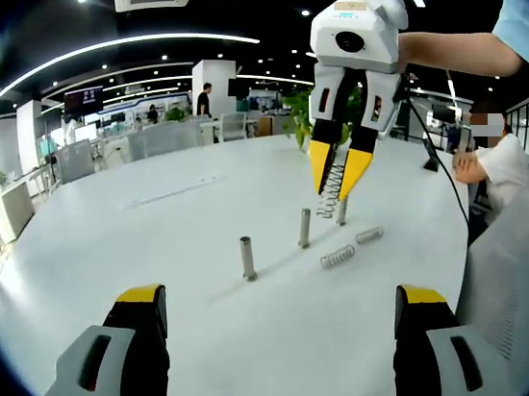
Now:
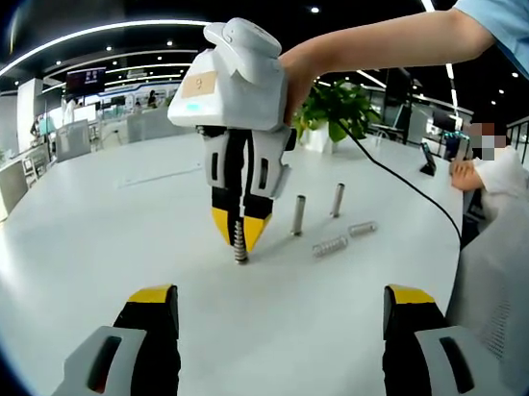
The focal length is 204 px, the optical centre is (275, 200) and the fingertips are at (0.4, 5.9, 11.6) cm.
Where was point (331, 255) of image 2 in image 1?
[339, 264]
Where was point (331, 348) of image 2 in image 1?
[341, 356]
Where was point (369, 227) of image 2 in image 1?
[376, 233]
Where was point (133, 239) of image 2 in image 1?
[143, 261]
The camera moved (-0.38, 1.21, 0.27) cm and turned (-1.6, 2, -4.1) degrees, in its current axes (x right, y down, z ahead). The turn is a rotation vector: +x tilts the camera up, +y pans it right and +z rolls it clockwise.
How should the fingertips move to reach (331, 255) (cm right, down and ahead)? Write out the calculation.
In image 1: (339, 264)
Lens distortion: small
Corrected for the turn = (339, 264) rotated by (1.6, -2, 4.1) degrees = (326, 261)
Shift in y = 261 - 255 = 6 px, too small to triangulate
Depth ≈ 25.1 cm
Right of the camera ≈ 7.3 cm
Down from the camera ≈ 7.1 cm
From the fingertips = (right, down, depth) - fingertips = (7.3, 7.1, 25.1) - (0.4, 5.9, 11.6) = (6.9, 1.2, 13.5) cm
Is that point where the fingertips would close? no
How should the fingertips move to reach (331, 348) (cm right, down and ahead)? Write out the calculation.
In image 1: (341, 356)
Lens distortion: too large to triangulate
Depth ≈ 13.8 cm
Right of the camera ≈ 4.8 cm
Down from the camera ≈ 12.8 cm
From the fingertips = (right, down, depth) - fingertips = (4.8, 12.8, 13.8) - (0.4, 5.9, 11.6) = (4.4, 6.9, 2.2) cm
Is that point where the fingertips would close? no
